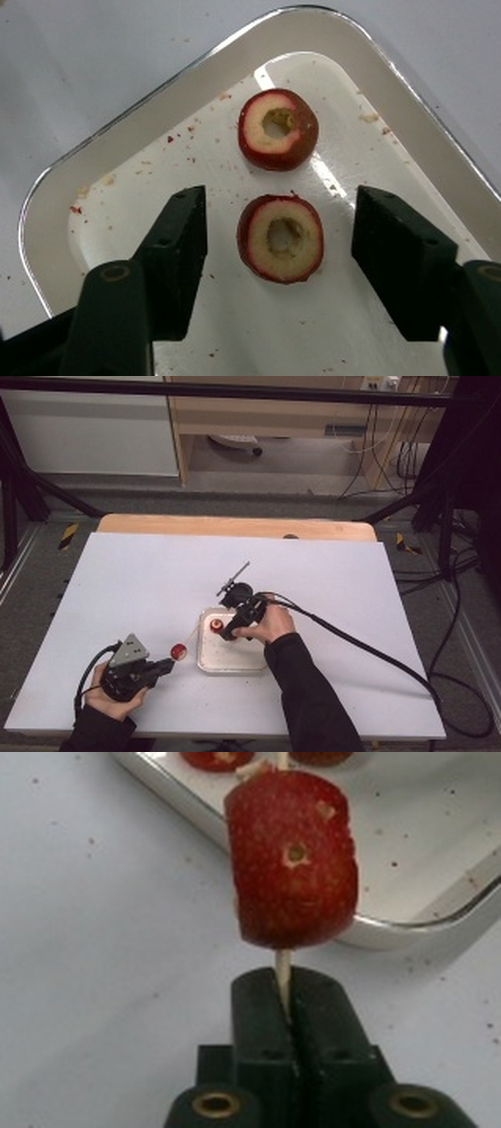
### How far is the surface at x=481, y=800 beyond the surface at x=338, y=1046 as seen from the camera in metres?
0.135

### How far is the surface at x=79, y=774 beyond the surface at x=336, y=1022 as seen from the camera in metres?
0.113

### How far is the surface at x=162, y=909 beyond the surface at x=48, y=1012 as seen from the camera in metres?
0.025

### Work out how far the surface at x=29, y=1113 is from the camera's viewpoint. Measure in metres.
0.123

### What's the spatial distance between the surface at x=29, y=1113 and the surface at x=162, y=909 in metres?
0.068

